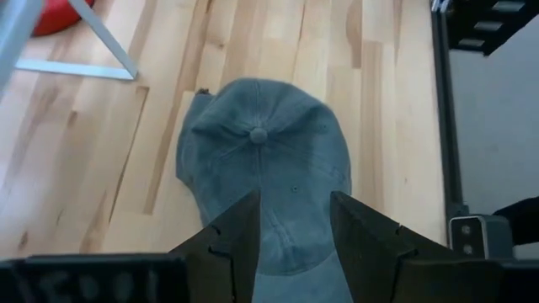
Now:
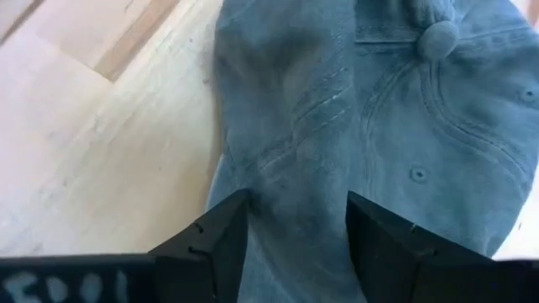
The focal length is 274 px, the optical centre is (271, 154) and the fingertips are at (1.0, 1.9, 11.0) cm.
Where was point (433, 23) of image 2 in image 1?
[250, 131]
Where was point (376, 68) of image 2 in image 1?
[244, 156]
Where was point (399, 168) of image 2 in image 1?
[283, 190]
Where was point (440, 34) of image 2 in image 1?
[254, 135]
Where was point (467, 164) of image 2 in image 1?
[309, 174]
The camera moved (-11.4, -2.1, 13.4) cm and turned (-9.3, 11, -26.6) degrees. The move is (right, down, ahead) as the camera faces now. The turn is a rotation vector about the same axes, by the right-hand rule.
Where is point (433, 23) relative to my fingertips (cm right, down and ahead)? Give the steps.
In image 1: (250, 131)
Lens distortion: small
Corrected for the turn = (250, 131) rotated by (9.3, -11, 26.6) degrees = (220, 65)
Disparity in x = 220 - 433 = -213 px
Pixels from centre = 220 - 271 = -51 px
Depth = (focal length · move right - pixels from centre · move ahead) / disparity = (274 · (-11.4) - (-51) · 13.4) / (-213) = (-3123.6 - (-683.4)) / (-213) = -2440.2 / (-213) = 11.5 cm
Right of the camera = (x - centre x) · depth / focal length = (433 - 271) · 11.5 / 274 = 6.8 cm
Down from the camera = (y - centre y) · depth / focal length = (23 - 154) · 11.5 / 274 = -5.5 cm
Offset = (right, down, depth) - fingertips = (6.8, -5.5, 11.5) - (1.0, 1.9, 11.0) = (5.8, -7.4, 0.5) cm
Between the fingers? no
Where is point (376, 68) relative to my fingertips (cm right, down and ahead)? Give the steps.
In image 1: (244, 156)
Lens distortion: small
Corrected for the turn = (244, 156) rotated by (9.3, -11, 26.6) degrees = (203, 86)
Disparity in x = 203 - 376 = -173 px
Pixels from centre = 203 - 271 = -68 px
Depth = (focal length · move right - pixels from centre · move ahead) / disparity = (274 · (-11.4) - (-68) · 13.4) / (-173) = (-3123.6 - (-911.2)) / (-173) = -2212.4 / (-173) = 12.8 cm
Right of the camera = (x - centre x) · depth / focal length = (376 - 271) · 12.8 / 274 = 4.9 cm
Down from the camera = (y - centre y) · depth / focal length = (68 - 154) · 12.8 / 274 = -4.0 cm
Offset = (right, down, depth) - fingertips = (4.9, -4.0, 12.8) - (1.0, 1.9, 11.0) = (3.9, -5.9, 1.8) cm
Between the fingers? no
